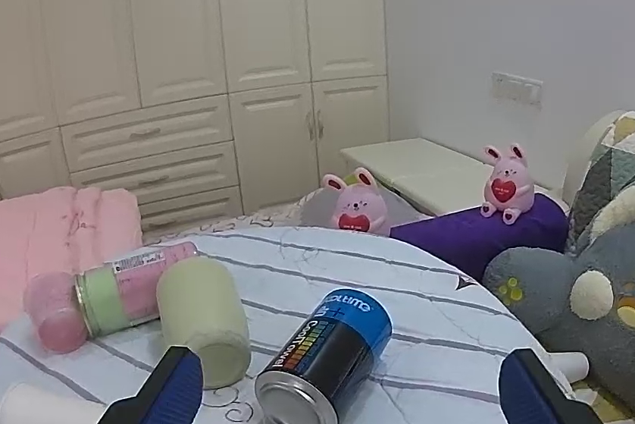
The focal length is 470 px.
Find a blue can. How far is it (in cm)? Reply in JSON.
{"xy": [323, 363], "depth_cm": 30.3}
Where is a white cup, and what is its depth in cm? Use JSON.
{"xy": [35, 416], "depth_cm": 23.4}
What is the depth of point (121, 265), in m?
0.424
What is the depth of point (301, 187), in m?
2.287
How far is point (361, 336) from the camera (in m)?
0.335
